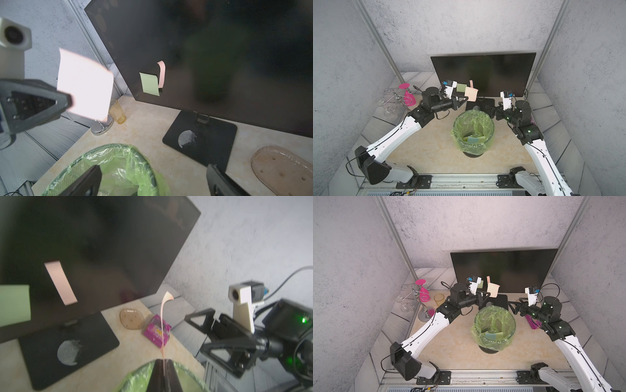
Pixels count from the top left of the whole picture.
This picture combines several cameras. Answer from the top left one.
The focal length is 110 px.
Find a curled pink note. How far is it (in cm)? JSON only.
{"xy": [162, 74], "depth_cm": 32.4}
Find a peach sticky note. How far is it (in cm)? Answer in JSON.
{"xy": [84, 84], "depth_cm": 14.1}
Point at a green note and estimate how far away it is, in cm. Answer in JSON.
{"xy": [149, 83], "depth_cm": 38.0}
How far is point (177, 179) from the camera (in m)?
0.384
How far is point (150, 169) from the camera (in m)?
0.183
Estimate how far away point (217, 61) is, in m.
0.216
